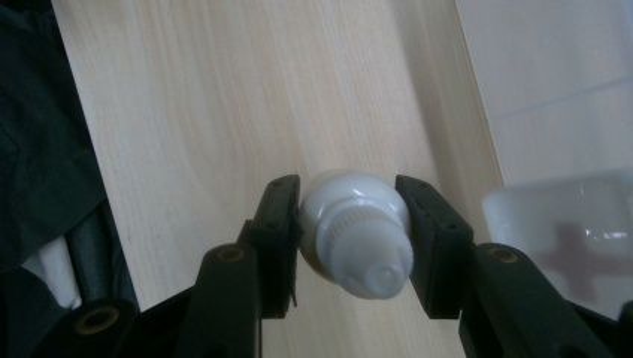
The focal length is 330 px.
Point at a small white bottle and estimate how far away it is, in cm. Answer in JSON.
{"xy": [357, 249], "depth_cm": 7.3}
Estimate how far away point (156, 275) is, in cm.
18.0
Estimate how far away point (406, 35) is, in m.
0.178
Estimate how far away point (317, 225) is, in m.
0.084
